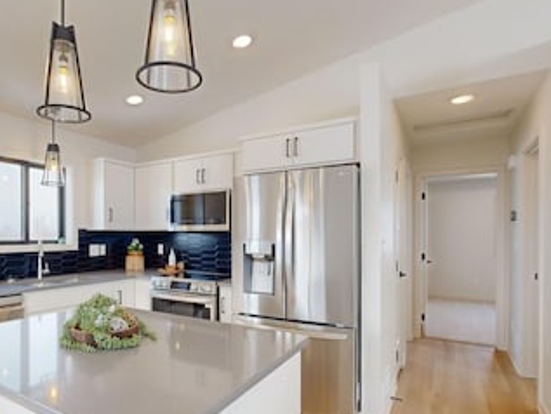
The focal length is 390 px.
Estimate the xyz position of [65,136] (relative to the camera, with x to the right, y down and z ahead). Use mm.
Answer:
(-2164, -718, 3689)

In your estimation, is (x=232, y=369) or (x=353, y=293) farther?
(x=353, y=293)

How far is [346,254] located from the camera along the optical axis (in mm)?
2803

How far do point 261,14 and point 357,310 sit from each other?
2.09m

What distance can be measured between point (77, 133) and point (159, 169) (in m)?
0.92

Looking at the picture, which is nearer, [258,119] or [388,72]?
[388,72]

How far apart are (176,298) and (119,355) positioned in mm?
2221

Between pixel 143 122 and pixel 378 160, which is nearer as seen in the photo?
pixel 378 160

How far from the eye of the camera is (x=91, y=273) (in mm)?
3829

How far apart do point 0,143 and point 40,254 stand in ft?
3.51

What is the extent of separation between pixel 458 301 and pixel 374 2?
709 centimetres

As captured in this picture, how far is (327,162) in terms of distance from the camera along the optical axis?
2.98 meters

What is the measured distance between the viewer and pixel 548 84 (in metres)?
3.18

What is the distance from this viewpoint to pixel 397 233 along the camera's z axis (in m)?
3.85

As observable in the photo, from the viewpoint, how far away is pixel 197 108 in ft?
13.0

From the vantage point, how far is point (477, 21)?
10.4ft

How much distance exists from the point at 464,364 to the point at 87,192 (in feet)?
14.2

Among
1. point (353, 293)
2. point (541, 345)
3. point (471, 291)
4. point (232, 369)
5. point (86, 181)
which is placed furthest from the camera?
point (471, 291)

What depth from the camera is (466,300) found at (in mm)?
8607

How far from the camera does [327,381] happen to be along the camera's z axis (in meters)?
2.78

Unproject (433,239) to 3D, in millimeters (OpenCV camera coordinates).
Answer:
(3153, 725, 8899)

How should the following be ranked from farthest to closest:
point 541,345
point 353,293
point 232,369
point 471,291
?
point 471,291
point 541,345
point 353,293
point 232,369

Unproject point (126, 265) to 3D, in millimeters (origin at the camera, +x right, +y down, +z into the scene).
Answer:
(-1764, 678, 4229)
